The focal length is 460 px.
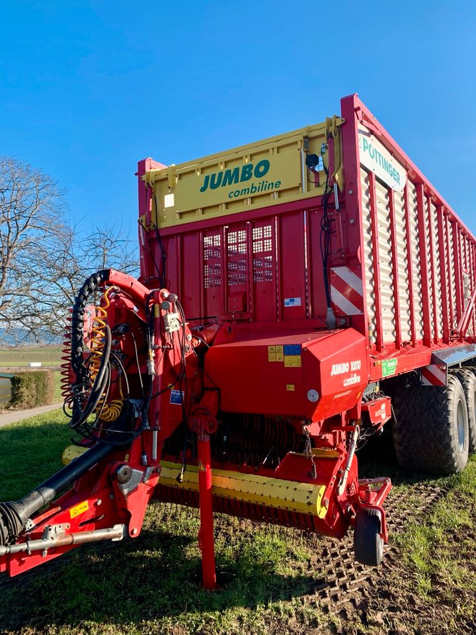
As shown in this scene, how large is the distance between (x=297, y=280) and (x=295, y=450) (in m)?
1.32

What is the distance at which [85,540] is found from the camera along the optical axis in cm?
245

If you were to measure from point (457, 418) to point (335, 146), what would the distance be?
3.45m

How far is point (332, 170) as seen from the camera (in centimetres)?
345

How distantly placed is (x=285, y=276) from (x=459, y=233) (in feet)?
13.7

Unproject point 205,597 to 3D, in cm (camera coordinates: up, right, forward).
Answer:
(-170, -20, 279)

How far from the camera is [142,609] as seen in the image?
2.74 m

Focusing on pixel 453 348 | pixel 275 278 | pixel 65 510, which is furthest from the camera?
pixel 453 348

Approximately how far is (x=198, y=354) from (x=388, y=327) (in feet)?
5.49

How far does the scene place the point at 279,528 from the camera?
3.78 metres

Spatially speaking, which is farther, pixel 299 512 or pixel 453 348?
pixel 453 348

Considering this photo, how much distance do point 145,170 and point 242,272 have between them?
1553 mm

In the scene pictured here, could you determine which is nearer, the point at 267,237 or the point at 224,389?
the point at 224,389

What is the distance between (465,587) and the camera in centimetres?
292

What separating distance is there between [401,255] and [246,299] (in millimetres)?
1558

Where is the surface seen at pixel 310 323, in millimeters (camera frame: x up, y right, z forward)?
(-48, 559, 3547)

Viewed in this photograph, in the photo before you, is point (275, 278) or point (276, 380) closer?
point (276, 380)

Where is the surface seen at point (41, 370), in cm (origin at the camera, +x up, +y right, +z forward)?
(-157, -584, 1368)

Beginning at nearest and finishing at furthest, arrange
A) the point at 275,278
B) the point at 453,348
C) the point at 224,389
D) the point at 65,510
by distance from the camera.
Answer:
the point at 65,510
the point at 224,389
the point at 275,278
the point at 453,348

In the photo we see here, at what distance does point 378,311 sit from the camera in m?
3.52

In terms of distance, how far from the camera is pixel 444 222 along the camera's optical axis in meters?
5.93

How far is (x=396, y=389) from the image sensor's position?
481 centimetres

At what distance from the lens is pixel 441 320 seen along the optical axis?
557 cm
